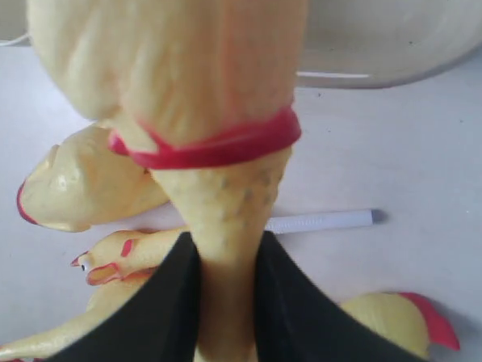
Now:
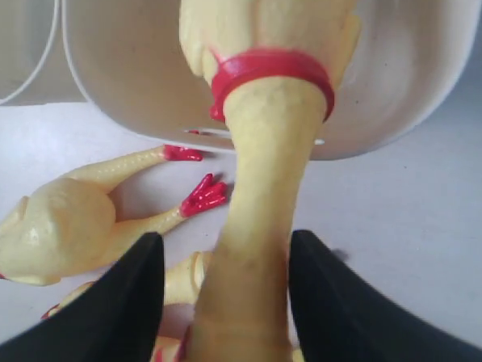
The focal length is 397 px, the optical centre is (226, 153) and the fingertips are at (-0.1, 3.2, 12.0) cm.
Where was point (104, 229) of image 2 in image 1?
[132, 180]
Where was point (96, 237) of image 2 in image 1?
[124, 187]
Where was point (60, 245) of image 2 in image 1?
[87, 193]
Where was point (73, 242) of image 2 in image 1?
[100, 190]
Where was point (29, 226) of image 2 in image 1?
[58, 173]
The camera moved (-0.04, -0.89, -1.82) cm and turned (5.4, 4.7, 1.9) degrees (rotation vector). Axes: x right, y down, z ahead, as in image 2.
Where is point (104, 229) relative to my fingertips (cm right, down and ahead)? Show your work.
In image 1: (132, 180)
Lens distortion: small
Corrected for the turn = (132, 180) rotated by (-5.4, -4.7, -1.9) degrees = (97, 223)
Shift in x = 97 − 104 = -7 px, too small to triangulate
Depth by eye ≈ 32.9 cm
Right of the camera = (x − centre x) × depth ÷ focal length = (104 − 226) × 32.9 ÷ 397 = -10.1 cm
Down from the camera = (y − centre y) × depth ÷ focal length = (229 − 153) × 32.9 ÷ 397 = 6.3 cm
From the fingertips = (right, down, depth) − fingertips = (-10.1, 6.3, 32.9) − (-0.1, 3.2, 12.0) = (-10.0, 3.1, 20.9) cm
Would the fingertips close on that exact spot? no
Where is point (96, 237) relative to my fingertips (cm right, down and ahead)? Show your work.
In image 1: (124, 187)
Lens distortion: small
Corrected for the turn = (124, 187) rotated by (-5.4, -4.7, -1.9) degrees = (89, 231)
Shift in x = 89 − 96 = -7 px, too small to triangulate
Depth by eye ≈ 32.1 cm
Right of the camera = (x − centre x) × depth ÷ focal length = (96 − 226) × 32.1 ÷ 397 = -10.5 cm
Down from the camera = (y − centre y) × depth ÷ focal length = (237 − 153) × 32.1 ÷ 397 = 6.8 cm
From the fingertips = (right, down, depth) − fingertips = (-10.5, 6.8, 32.1) − (-0.1, 3.2, 12.0) = (-10.4, 3.6, 20.1) cm
Would the fingertips close on that exact spot? no
